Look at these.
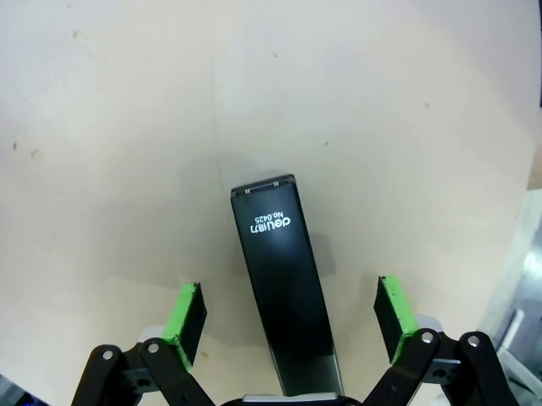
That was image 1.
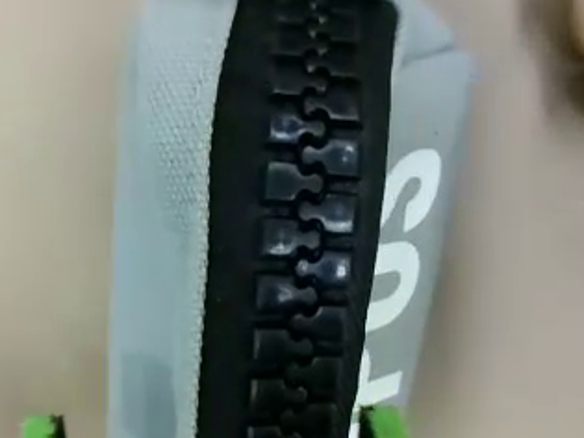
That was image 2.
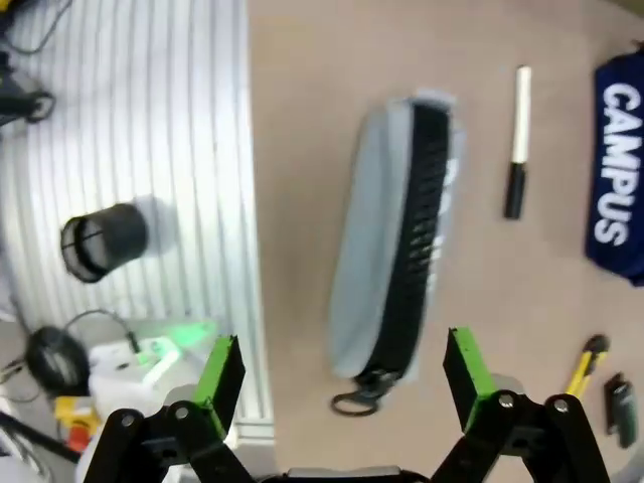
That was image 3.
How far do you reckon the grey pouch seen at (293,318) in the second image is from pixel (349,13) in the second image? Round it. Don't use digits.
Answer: Five centimetres
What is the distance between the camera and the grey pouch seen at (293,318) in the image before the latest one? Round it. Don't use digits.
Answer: Ten centimetres
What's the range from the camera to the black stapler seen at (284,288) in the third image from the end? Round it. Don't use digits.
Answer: Thirteen centimetres
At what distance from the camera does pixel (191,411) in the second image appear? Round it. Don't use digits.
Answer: Eleven centimetres
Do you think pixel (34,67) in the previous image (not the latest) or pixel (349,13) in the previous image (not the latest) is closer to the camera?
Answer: Pixel (349,13) in the previous image (not the latest)
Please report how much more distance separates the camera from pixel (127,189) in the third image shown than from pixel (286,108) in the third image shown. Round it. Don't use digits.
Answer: Seventeen centimetres
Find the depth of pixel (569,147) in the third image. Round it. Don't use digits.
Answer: Twenty-eight centimetres
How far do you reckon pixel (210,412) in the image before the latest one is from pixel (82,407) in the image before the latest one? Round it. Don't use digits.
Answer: Eleven centimetres
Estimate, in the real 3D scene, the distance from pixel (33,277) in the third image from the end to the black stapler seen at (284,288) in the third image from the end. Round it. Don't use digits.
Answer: Eighteen centimetres
